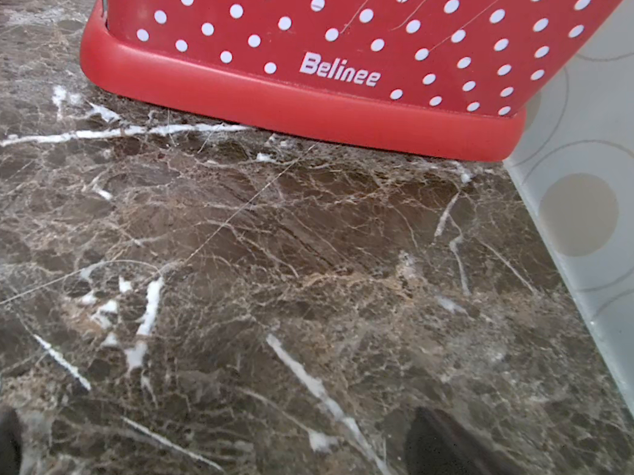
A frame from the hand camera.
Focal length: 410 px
1. For this photo, is point [214, 50] or point [373, 249] closer to the camera?
point [214, 50]
2. Guess how far point [200, 123] is from the lens. Measure in centimetres. Leave out the unit.
23.8
3. Is point [447, 17] more in the foreground than point [440, 84]? True or false?
true
4. What's the depth of point [591, 47] in this frame, in centimetres? Leave out the unit.
36.2
